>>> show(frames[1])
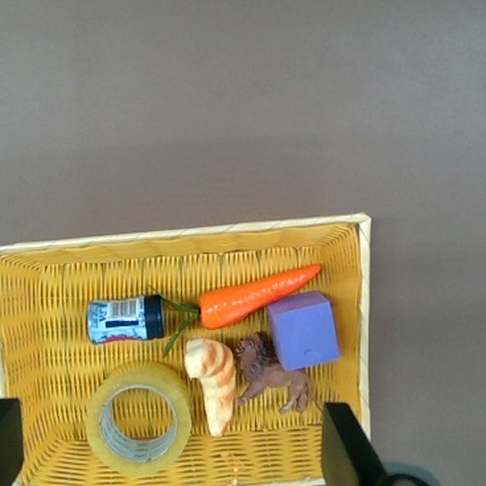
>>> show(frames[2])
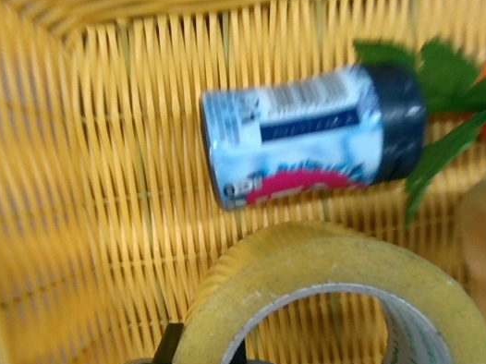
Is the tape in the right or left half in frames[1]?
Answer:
Left
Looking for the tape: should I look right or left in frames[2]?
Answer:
Right
